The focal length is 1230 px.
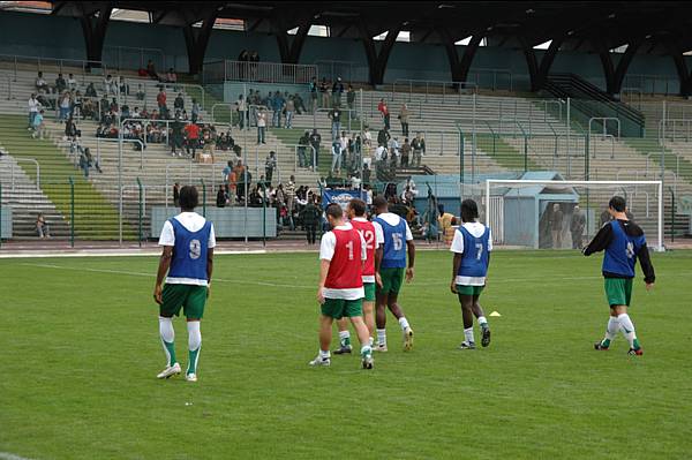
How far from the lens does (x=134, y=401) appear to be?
35.7 ft

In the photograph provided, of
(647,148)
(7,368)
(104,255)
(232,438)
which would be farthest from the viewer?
(647,148)

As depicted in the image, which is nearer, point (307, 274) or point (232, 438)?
point (232, 438)

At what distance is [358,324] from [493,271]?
18071mm

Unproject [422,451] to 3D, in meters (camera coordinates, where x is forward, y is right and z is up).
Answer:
(8.84, 0.55, -1.59)

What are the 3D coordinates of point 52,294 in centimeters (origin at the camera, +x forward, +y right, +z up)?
(2258, -537, -118)

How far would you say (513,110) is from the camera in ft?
207

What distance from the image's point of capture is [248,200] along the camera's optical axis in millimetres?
44406

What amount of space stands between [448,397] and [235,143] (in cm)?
3859

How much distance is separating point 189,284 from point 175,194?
30265 mm

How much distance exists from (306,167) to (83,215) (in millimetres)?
9686

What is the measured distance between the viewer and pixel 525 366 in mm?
13281

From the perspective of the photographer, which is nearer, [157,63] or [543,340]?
[543,340]

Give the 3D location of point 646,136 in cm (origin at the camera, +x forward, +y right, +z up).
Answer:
(6212, 1513, 470)

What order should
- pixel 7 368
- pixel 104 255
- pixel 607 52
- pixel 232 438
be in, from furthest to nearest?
pixel 607 52
pixel 104 255
pixel 7 368
pixel 232 438

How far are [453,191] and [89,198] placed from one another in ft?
44.9

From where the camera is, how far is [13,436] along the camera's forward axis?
9.30m

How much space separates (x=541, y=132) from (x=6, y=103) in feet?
81.8

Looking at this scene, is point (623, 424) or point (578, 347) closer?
point (623, 424)

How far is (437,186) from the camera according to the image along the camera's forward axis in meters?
47.5

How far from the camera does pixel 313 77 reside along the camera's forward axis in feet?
201

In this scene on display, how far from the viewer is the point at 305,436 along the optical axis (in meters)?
9.38

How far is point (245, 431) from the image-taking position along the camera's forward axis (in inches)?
376
